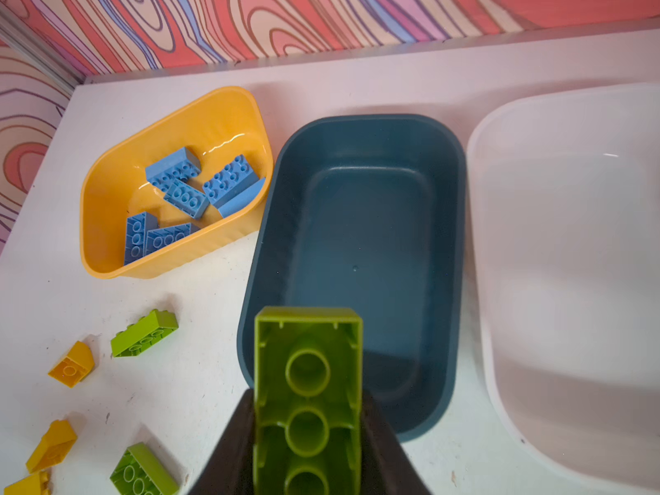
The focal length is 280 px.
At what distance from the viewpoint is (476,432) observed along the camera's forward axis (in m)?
0.237

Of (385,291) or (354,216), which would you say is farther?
(354,216)

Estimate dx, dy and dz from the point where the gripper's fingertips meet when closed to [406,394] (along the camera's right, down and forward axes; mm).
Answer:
(74, 67, 150)

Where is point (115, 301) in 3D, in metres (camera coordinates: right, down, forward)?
(-0.284, 0.067, 0.336)

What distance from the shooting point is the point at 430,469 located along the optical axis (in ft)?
0.771

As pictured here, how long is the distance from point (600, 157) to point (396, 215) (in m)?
0.177

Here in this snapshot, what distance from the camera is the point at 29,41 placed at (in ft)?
1.434

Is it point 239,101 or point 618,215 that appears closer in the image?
point 618,215

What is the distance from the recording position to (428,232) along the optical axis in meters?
0.283

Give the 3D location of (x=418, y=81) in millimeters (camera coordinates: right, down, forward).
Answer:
(102, -185, 342)

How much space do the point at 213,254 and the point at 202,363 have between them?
0.117 m

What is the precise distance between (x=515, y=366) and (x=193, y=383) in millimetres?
305

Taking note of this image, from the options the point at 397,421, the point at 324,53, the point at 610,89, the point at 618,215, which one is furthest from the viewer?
the point at 324,53

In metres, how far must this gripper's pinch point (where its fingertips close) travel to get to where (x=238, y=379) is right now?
0.221

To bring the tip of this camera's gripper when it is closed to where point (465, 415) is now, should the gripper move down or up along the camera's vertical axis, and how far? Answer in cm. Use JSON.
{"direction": "down", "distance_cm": 7.9}

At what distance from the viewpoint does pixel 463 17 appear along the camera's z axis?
349 mm

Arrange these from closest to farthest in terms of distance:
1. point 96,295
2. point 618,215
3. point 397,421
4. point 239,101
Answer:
point 397,421
point 618,215
point 239,101
point 96,295

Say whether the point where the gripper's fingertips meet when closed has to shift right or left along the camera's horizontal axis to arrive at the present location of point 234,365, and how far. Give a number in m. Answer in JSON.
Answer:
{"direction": "left", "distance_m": 0.091}

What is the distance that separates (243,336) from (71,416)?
0.282 m

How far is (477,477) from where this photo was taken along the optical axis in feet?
0.753

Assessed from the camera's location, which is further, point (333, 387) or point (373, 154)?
point (373, 154)

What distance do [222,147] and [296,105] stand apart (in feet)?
0.373

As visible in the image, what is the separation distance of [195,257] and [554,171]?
37.5 centimetres

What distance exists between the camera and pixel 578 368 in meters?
0.237

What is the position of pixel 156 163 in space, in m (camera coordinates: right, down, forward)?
(-0.229, -0.103, 0.342)

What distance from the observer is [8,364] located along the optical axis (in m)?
0.342

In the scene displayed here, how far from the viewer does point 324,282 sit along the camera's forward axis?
0.946 ft
